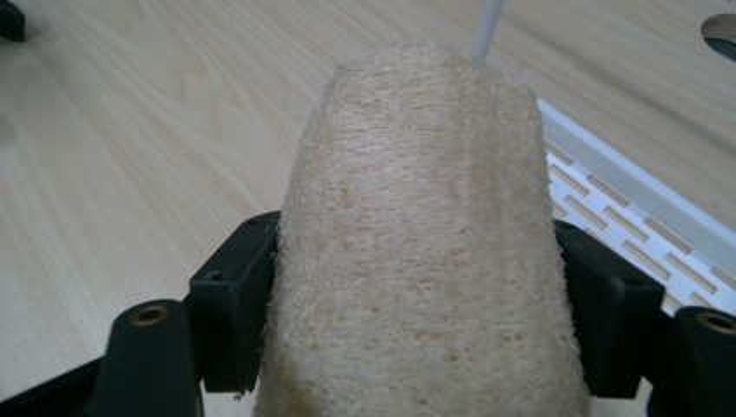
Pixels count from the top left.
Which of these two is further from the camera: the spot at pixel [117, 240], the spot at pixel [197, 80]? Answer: the spot at pixel [197, 80]
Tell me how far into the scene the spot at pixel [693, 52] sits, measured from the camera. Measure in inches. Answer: around 9.1 inches
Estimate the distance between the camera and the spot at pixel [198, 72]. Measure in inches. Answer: around 9.1 inches
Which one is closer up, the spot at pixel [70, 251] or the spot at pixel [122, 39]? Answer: the spot at pixel [70, 251]
